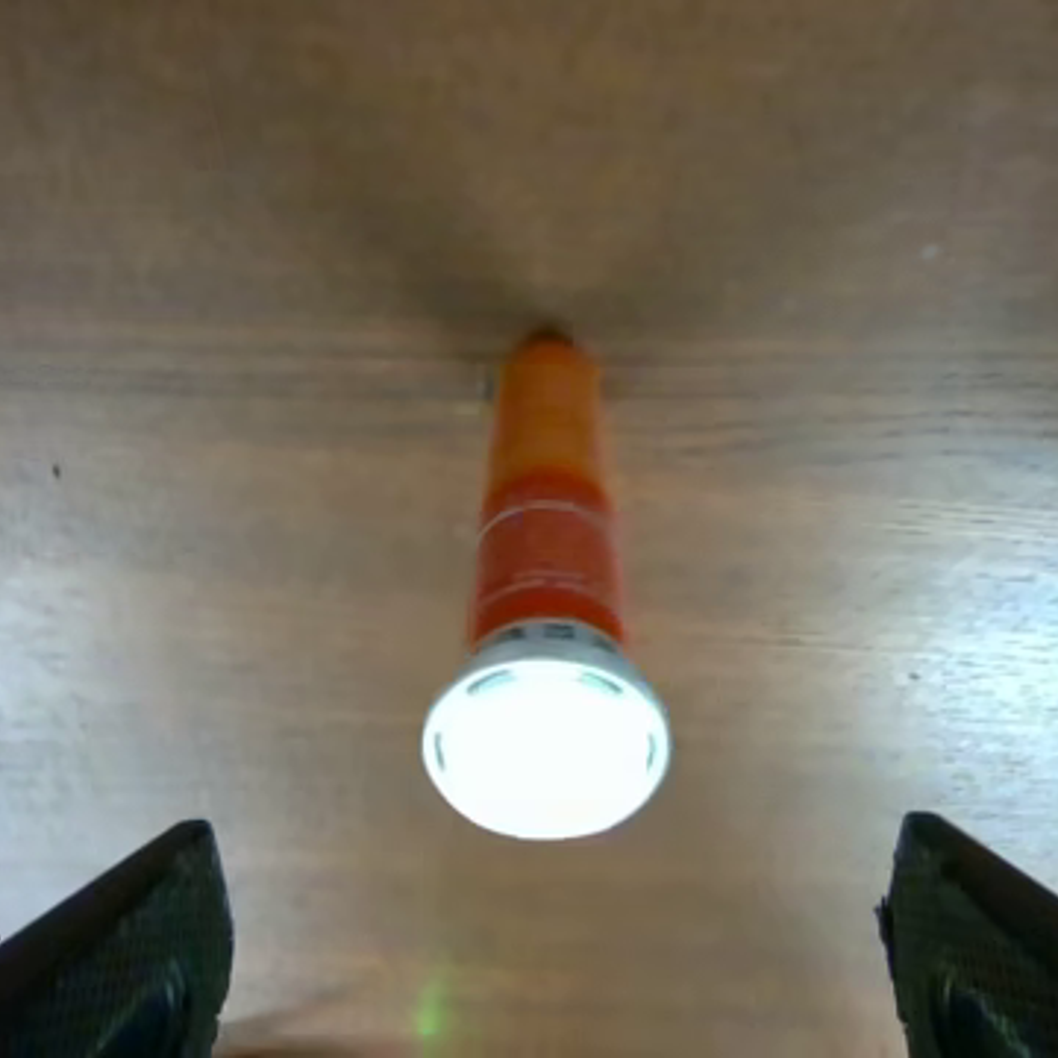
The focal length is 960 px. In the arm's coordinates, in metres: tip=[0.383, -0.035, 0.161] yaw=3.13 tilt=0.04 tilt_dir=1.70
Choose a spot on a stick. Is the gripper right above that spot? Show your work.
Stick: pixel (545, 636)
Spot straight below the gripper: (560, 575)
Offset right in the picture ≈ -0.002 m
Offset up in the picture ≈ -0.003 m
Picture right, in the arm's axes = (cos(yaw), sin(yaw)) = (cos(3.13), sin(3.13)) = (-1.000, 0.012)
Picture up, in the arm's axes = (-sin(yaw), cos(yaw)) = (-0.012, -1.000)
Move = offset right × picture right + offset up × picture up = -0.002 × (-1.000, 0.012) + (-0.003) × (-0.012, -1.000) = (0.002, 0.003) m
Goal = tip + move = (0.383, -0.035) + (0.002, 0.003) = (0.385, -0.032) m
Length of the move = √(0.002² + 0.003²) = 0.004 m
Lined up (within 0.02 m)? 0.004 < 0.02, so yes
